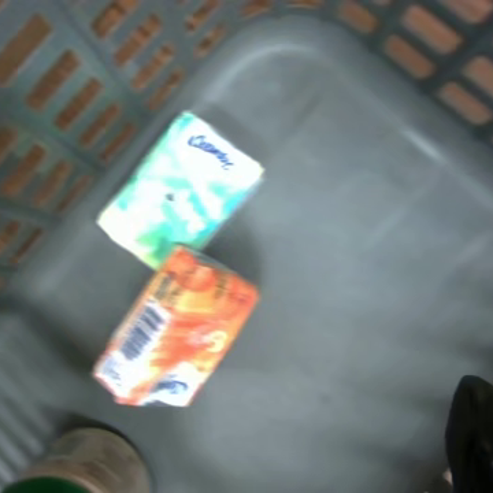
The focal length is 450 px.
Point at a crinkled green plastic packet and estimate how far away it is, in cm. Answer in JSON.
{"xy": [191, 184], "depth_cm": 22.1}
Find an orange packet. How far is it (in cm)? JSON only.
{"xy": [173, 337], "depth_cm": 20.0}
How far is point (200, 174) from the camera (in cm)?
22.0
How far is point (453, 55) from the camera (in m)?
0.19
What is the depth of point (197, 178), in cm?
22.0
